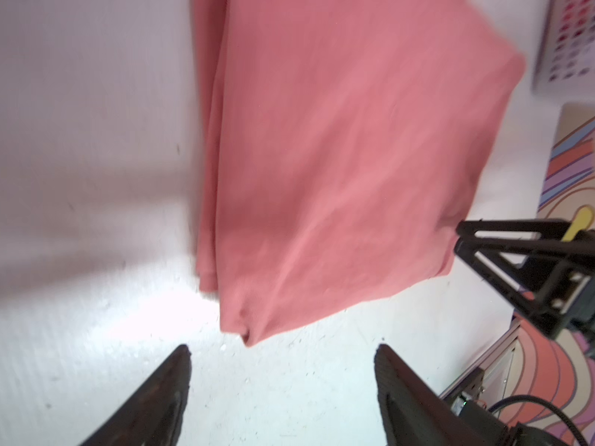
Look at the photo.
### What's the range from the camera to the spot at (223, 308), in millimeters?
137

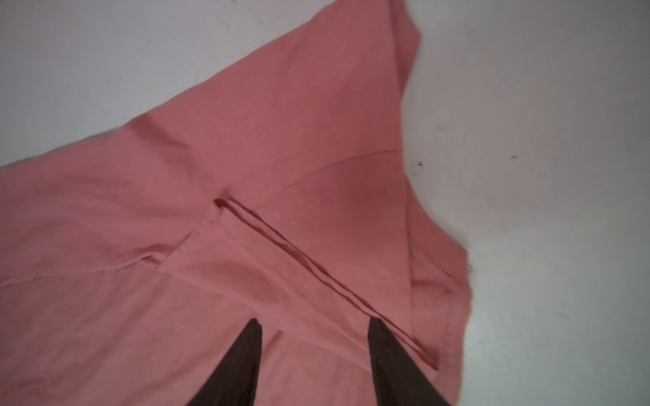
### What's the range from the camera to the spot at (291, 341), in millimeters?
183

